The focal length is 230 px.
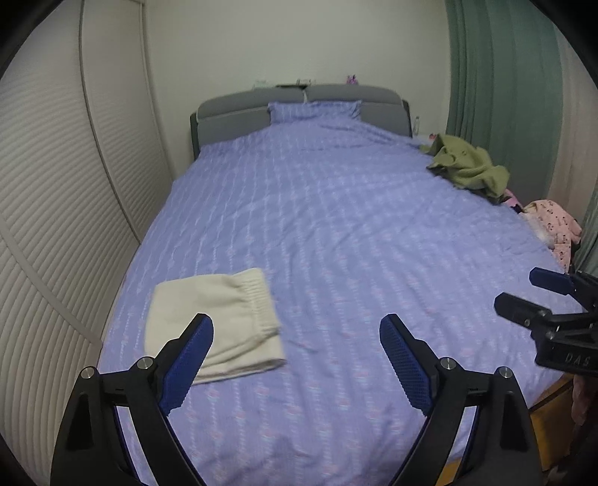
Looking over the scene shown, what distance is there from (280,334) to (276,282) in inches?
5.30

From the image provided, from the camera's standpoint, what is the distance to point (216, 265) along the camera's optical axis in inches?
23.33

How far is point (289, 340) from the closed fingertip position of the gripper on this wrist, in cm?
33.6

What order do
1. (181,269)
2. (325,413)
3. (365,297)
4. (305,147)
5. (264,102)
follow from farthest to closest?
1. (264,102)
2. (305,147)
3. (181,269)
4. (365,297)
5. (325,413)

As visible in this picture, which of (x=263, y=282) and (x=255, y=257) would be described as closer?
(x=263, y=282)

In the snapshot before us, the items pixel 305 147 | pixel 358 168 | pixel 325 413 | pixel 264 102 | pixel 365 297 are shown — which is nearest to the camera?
pixel 325 413

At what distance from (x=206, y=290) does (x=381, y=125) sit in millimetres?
1765

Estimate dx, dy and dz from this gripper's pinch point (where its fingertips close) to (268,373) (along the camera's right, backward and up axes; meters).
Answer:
(-0.051, -0.260, -0.190)

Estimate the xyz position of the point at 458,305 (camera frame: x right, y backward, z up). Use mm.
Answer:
(397, -450, -126)

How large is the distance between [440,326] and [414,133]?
2242 mm

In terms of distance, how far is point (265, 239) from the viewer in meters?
0.654

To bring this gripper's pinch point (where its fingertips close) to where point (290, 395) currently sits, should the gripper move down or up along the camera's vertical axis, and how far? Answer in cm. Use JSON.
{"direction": "down", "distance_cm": 22.0}

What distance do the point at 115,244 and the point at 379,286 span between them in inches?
59.72

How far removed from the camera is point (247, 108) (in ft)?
4.896

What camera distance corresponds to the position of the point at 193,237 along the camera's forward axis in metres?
0.693

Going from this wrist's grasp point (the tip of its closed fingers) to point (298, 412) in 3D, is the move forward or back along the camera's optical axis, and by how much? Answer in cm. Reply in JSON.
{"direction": "forward", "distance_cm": 20.3}

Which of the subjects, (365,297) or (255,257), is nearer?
(365,297)

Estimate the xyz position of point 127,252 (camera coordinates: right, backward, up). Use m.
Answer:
(-1.171, -1.280, 0.014)

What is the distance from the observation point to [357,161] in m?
1.076

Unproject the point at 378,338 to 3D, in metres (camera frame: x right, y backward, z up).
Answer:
(0.167, -0.423, -0.172)

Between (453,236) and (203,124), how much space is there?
5.938ft

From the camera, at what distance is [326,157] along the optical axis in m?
1.118

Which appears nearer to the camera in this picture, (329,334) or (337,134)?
(329,334)

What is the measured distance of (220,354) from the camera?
1.284 ft

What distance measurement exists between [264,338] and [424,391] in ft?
1.295

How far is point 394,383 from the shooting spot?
1.158 ft

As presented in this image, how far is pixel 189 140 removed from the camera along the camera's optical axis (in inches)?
70.60
